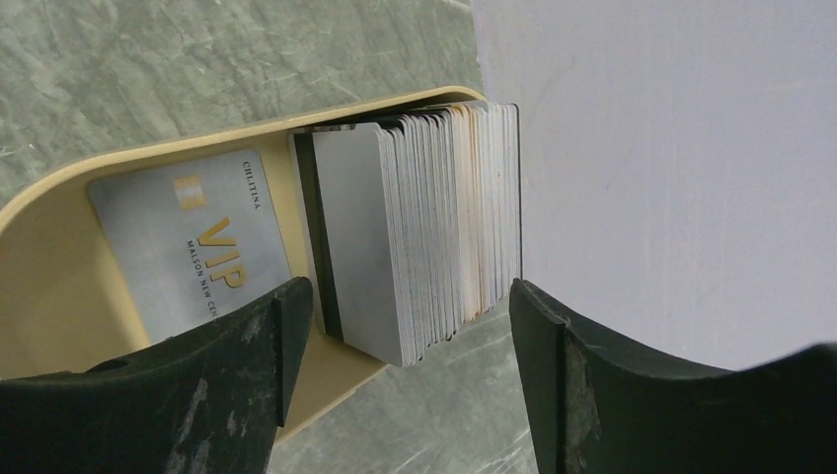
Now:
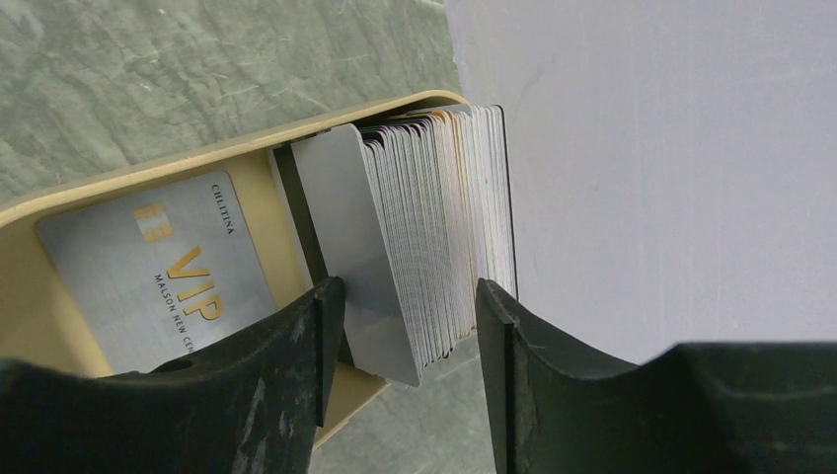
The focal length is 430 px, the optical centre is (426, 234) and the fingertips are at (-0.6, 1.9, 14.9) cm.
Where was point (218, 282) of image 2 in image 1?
[243, 253]
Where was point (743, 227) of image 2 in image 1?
[747, 230]
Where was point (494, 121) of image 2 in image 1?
[510, 119]
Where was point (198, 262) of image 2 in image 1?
[227, 232]
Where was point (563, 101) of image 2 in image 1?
[579, 102]
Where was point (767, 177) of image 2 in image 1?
[772, 182]
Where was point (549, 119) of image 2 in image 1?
[565, 119]
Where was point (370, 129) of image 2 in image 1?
[392, 118]
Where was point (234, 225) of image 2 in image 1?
[260, 201]
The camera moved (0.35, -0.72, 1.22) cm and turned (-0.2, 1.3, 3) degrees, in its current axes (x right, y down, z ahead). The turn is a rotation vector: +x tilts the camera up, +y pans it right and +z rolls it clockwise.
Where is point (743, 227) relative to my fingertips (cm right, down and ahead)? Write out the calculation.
Same point in image 1: (747, 230)
Lens distortion: small
With the camera's turn undone = (747, 230) rotated by (0.2, -1.3, -3) degrees = (731, 212)
Parallax in y = 212 - 227 = -15 px
Pixels from centre = 212 - 234 = -22 px
Depth = (focal length · move down - pixels from centre · move ahead) / parallax = (430 · (-0.72) - (-22) · 1.22) / (-15) = (-309.6 - (-26.84)) / (-15) = -282.76 / (-15) = 18.9 cm
Right of the camera ≈ 14.2 cm
Down from the camera ≈ -0.3 cm
Offset = (right, down, depth) - fingertips = (14.2, -0.3, 18.9) - (-0.6, 1.9, 14.9) = (14.8, -2.2, 4.0) cm
Between the fingers? no
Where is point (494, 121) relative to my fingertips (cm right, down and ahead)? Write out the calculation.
Same point in image 1: (510, 119)
Lens distortion: small
With the camera's turn undone = (510, 119) rotated by (0.2, -1.3, -3) degrees = (494, 114)
Parallax in y = 114 - 121 = -7 px, too small to triangulate
Depth by eye ≈ 16.1 cm
Right of the camera = (x - centre x) · depth / focal length = (494 - 426) · 16.1 / 430 = 2.5 cm
Down from the camera = (y - centre y) · depth / focal length = (121 - 234) · 16.1 / 430 = -4.2 cm
Offset = (right, down, depth) - fingertips = (2.5, -4.2, 16.1) - (-0.6, 1.9, 14.9) = (3.1, -6.1, 1.2) cm
Between the fingers? no
